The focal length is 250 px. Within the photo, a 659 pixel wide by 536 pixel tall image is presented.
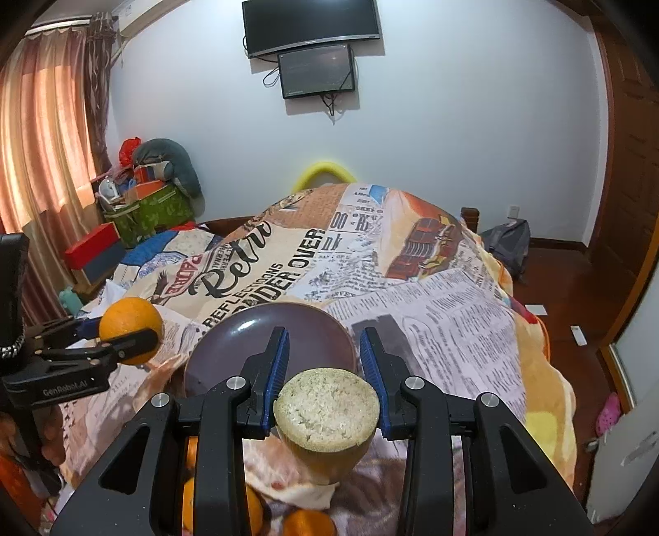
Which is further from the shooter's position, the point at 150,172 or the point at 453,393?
the point at 150,172

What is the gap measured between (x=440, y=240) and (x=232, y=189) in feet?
4.794

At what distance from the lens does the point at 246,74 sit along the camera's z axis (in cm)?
111.7

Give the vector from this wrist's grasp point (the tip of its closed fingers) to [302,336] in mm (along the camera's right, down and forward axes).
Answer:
(-25, 38, 168)

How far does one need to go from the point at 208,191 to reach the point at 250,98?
27.88 inches

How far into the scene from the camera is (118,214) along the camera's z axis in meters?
1.247

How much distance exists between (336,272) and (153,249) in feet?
2.911

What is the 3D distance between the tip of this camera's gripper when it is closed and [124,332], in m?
0.156

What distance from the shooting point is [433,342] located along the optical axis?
273 mm

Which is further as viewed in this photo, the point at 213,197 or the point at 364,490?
the point at 213,197

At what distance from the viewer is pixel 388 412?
6.7cm

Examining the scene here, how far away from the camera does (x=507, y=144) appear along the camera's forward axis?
1086 mm

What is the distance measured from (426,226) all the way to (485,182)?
1.168m

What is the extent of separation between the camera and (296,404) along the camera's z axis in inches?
2.91

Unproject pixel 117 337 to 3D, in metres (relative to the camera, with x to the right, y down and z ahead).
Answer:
(-0.146, 0.045, 0.135)

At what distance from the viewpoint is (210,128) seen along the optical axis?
133.4cm

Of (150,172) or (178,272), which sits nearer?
(178,272)

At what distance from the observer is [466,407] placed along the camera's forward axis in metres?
0.064

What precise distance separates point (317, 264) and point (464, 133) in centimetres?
130.7

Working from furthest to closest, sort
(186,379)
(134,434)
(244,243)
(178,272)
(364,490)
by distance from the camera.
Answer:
(244,243), (178,272), (186,379), (364,490), (134,434)

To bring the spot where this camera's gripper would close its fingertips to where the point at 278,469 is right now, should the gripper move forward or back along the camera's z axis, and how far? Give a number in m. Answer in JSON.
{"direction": "forward", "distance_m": 0.024}

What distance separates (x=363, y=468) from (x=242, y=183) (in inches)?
65.04

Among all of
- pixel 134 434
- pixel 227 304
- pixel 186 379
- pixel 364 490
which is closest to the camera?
pixel 134 434

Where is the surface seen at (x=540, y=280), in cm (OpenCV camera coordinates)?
(135.1, 4.2, 113.9)

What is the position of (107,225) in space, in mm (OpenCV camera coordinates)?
(-971, -219, 836)

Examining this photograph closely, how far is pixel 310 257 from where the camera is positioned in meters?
0.503

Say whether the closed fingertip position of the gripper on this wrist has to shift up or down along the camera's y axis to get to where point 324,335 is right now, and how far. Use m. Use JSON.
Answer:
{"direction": "down", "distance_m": 0.034}
